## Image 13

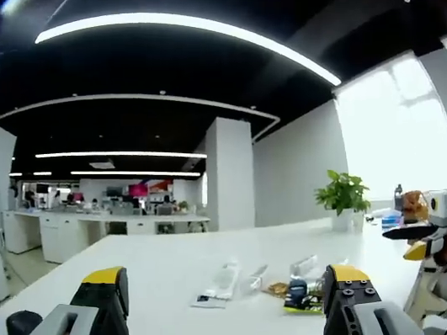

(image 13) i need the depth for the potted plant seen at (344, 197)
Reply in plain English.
About 0.85 m.
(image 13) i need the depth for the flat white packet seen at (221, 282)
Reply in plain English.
That's 0.33 m.
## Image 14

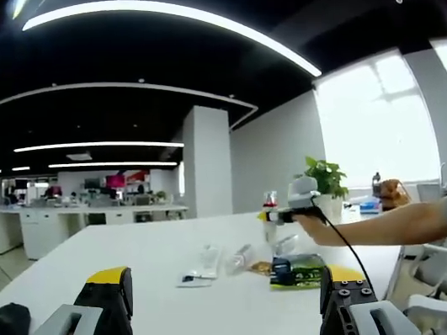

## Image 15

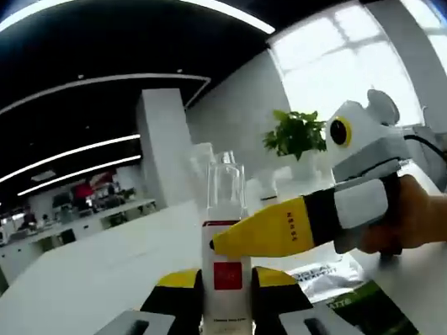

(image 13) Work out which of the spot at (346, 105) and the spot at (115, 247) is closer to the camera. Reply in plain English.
Closer: the spot at (115, 247)
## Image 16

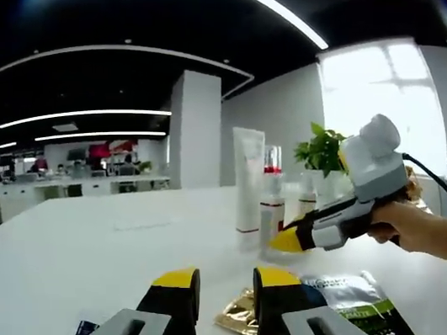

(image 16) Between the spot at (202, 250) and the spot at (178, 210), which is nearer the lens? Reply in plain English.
The spot at (202, 250) sits closer.
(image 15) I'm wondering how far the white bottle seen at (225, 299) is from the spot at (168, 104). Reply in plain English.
roughly 3.17 m
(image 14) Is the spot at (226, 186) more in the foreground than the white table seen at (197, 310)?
No
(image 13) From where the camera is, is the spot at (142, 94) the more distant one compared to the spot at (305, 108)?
No
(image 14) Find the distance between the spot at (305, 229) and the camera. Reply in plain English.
I'd say 0.38 m.
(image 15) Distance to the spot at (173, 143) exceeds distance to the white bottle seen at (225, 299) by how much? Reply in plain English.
It's 2.72 m farther away.
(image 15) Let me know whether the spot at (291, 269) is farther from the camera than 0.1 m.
Yes
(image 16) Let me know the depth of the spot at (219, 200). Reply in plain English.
Around 0.64 m.
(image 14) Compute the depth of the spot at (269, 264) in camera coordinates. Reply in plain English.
I'd estimate 0.33 m.
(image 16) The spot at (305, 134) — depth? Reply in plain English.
Its depth is about 2.33 m.
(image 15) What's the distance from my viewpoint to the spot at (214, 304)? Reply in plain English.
The depth is 0.07 m.
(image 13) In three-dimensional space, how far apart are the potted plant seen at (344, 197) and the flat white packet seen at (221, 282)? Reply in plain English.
My estimate is 0.87 m.
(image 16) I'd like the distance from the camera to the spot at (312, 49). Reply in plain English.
It's roughly 2.05 m from the lens.
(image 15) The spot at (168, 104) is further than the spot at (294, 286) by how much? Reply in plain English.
2.79 m behind.
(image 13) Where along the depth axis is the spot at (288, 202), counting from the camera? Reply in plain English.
That's 3.04 m.
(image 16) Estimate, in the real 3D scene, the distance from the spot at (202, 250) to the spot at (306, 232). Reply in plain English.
Somewhere around 0.15 m.
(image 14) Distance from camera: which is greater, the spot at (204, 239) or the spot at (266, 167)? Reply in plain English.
It's the spot at (266, 167).
